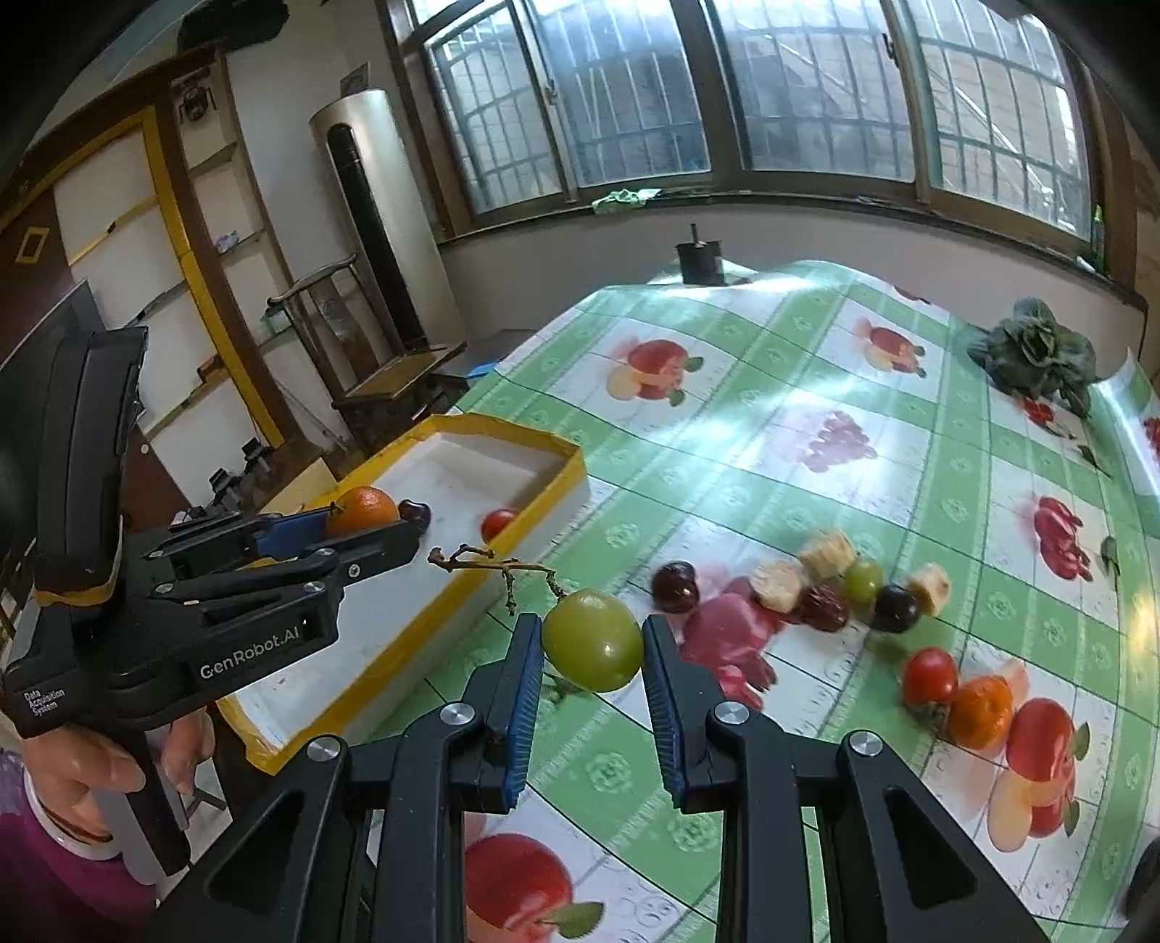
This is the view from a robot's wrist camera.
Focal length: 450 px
1. Suppose the green grape @ (594, 643) and the orange tomato @ (364, 508) switched positions. On which side of the green grape @ (594, 643) would the orange tomato @ (364, 508) then be, left or right?
right
2. To increase the gap between the orange tomato @ (364, 508) and the green grape @ (594, 643) by moving only the orange tomato @ (364, 508), do I sweep it right or left in the image?
left
3. Suppose the orange tomato @ (364, 508) were placed in the green grape @ (594, 643)'s spot. Would it appear smaller in the camera image than it does now?
no
4. If a robot cleared objects in order of distance from the camera, nearest first, would the green grape @ (594, 643) be cleared before the orange tomato @ (364, 508)?
yes
